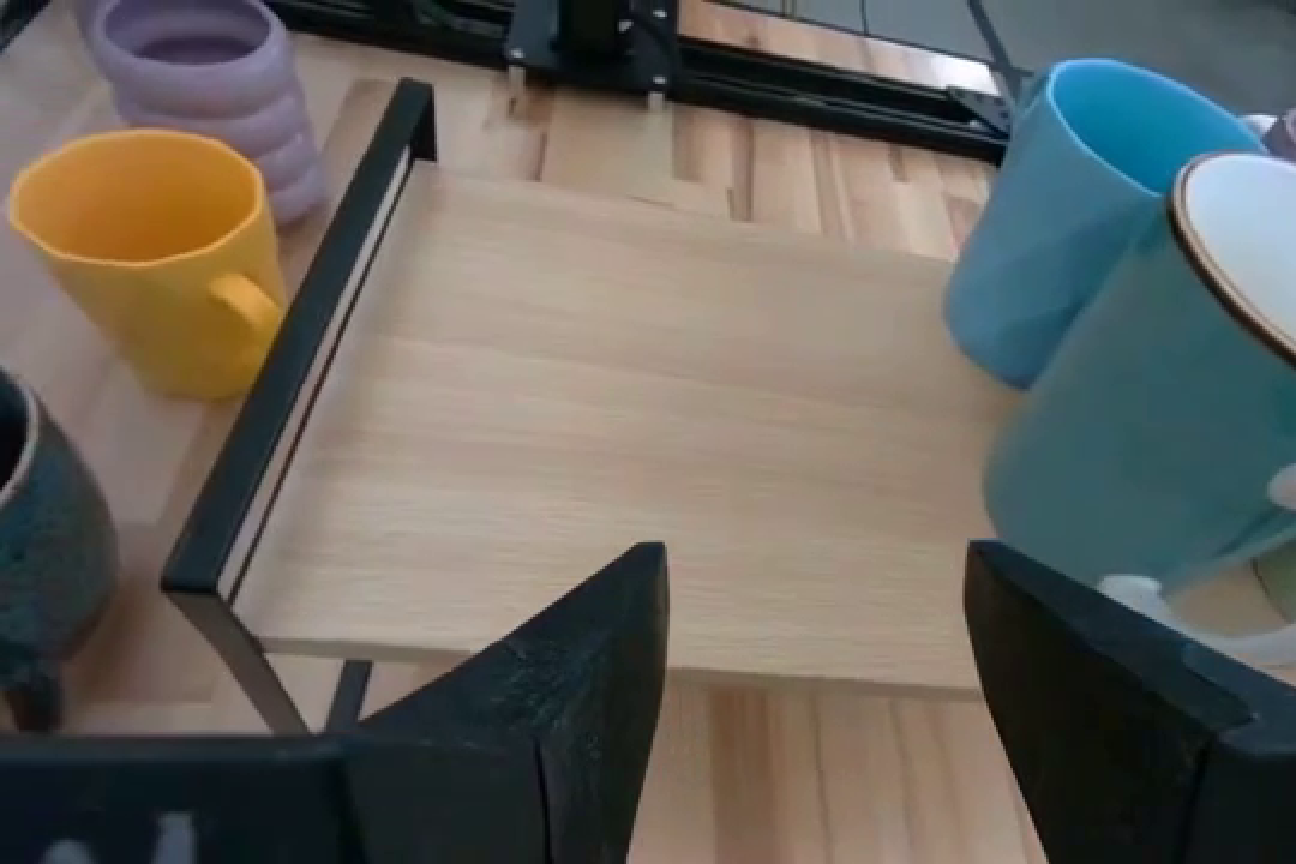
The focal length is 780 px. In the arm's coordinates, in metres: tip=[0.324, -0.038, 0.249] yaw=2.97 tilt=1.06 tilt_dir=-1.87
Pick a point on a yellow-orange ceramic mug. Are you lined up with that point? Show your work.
Yellow-orange ceramic mug: at (142, 217)
Going straight down, the gripper lands at: (685, 788)
Offset right in the picture ~ -0.256 m
Offset up in the picture ~ 0.244 m
Picture right, in the arm's axes = (cos(yaw), sin(yaw)) = (cos(2.97), sin(2.97)) = (-0.985, 0.171)
Picture up, in the arm's axes = (-sin(yaw), cos(yaw)) = (-0.171, -0.985)
Move = offset right * picture right + offset up * picture up = -0.256 * (-0.985, 0.171) + 0.244 * (-0.171, -0.985) = (0.210, -0.284) m
Goal = tip + move = (0.324, -0.038) + (0.210, -0.284) = (0.534, -0.322) m
Distance to move = sqrt(0.210**2 + (-0.284)**2) = 0.353 m
Lined up (within 0.02 m)? 0.353 >= 0.02, so no
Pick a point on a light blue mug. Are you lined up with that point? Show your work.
Light blue mug: at (1112, 123)
Going straight down, the gripper lands at: (685, 788)
Offset right in the picture ~ 0.130 m
Offset up in the picture ~ 0.215 m
Picture right, in the arm's axes = (cos(yaw), sin(yaw)) = (cos(2.97), sin(2.97)) = (-0.985, 0.171)
Picture up, in the arm's axes = (-sin(yaw), cos(yaw)) = (-0.171, -0.985)
Move = offset right * picture right + offset up * picture up = 0.130 * (-0.985, 0.171) + 0.215 * (-0.171, -0.985) = (-0.165, -0.190) m
Goal = tip + move = (0.324, -0.038) + (-0.165, -0.190) = (0.159, -0.228) m
Distance to move = sqrt((-0.165)**2 + (-0.190)**2) = 0.252 m
Lined up (within 0.02 m)? 0.252 >= 0.02, so no
